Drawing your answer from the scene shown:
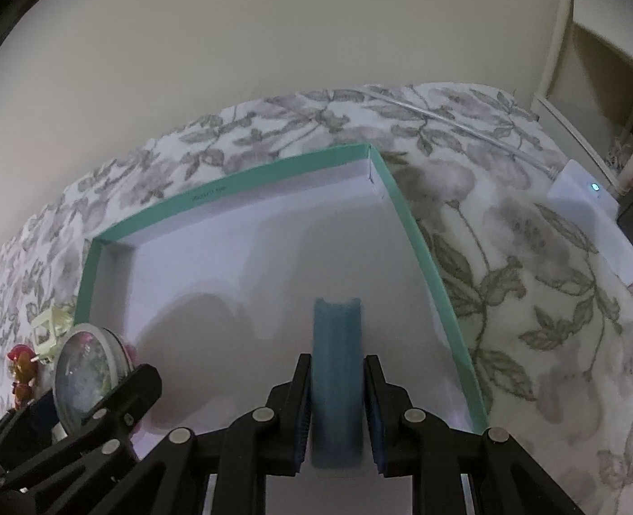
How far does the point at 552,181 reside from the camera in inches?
7.07

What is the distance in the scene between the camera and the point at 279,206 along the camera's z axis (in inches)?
7.45

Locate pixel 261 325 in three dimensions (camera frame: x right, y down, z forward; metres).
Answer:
(-0.030, 0.037, 0.148)

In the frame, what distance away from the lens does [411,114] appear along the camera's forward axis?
24.0 cm

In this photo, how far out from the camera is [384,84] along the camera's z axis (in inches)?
11.67

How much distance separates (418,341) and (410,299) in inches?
0.95

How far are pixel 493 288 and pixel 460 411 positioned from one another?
2.98 inches

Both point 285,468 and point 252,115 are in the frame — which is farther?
point 252,115

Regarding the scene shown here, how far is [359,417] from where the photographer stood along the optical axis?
8.2 centimetres

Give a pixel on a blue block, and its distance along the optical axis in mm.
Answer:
(337, 378), 87 mm

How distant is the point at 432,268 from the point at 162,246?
187 millimetres

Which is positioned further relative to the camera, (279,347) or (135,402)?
(279,347)

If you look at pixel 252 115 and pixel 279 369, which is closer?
pixel 279 369

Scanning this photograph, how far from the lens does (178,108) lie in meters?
0.300

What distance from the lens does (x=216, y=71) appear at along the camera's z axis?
0.890 feet

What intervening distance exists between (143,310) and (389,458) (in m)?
0.180

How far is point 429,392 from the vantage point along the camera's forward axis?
0.382 ft

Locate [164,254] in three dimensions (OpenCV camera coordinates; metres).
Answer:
(-0.114, -0.005, 0.186)
